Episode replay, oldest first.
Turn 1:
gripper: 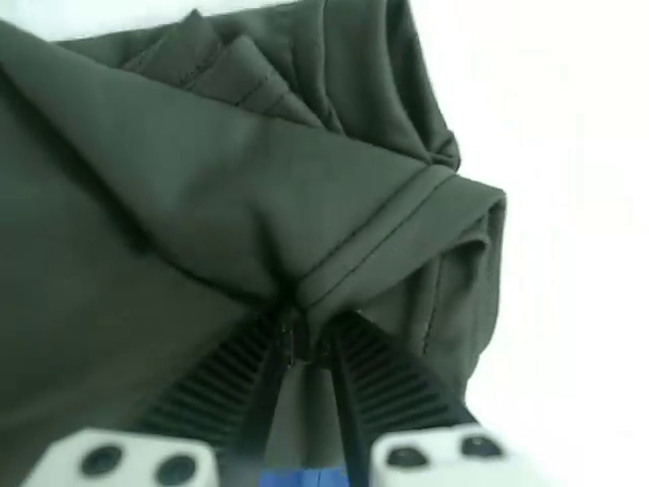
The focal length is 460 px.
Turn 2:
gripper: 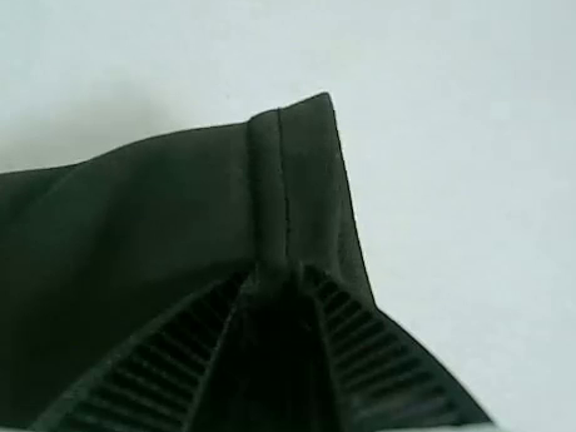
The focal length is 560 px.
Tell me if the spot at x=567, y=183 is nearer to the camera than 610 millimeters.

Yes

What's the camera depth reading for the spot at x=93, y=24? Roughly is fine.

199 millimeters

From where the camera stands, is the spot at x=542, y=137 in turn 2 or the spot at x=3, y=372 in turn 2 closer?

The spot at x=3, y=372 in turn 2

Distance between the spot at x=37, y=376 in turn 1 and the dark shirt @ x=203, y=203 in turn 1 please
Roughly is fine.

75 millimeters

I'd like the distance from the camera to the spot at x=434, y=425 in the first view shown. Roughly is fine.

84 millimeters

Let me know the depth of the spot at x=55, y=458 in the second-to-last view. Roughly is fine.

70 millimeters

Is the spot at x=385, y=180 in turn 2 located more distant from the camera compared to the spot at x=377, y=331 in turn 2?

Yes

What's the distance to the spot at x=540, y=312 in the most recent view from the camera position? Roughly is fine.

225 millimeters

